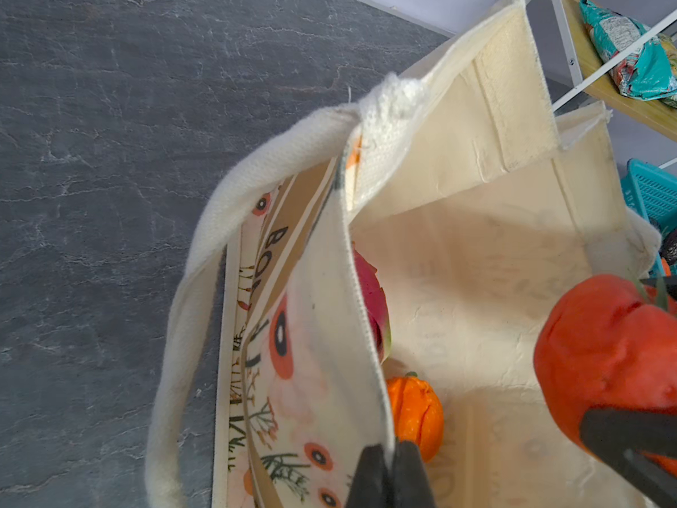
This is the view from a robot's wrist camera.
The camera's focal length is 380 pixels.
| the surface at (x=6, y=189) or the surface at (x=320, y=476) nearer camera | the surface at (x=320, y=476) |
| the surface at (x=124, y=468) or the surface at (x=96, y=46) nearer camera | the surface at (x=124, y=468) |
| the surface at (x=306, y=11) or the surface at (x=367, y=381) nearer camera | the surface at (x=367, y=381) |
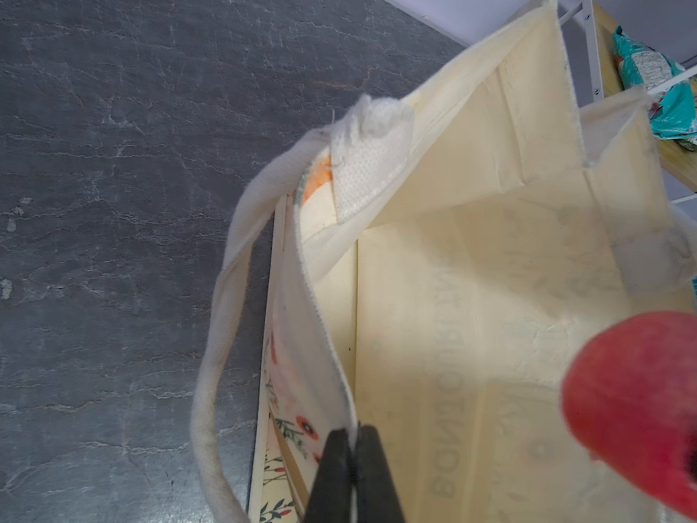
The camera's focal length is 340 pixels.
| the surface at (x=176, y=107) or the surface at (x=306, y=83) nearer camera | the surface at (x=176, y=107) |
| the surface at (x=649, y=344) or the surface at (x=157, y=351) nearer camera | the surface at (x=649, y=344) |
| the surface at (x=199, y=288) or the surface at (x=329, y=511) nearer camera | the surface at (x=329, y=511) |
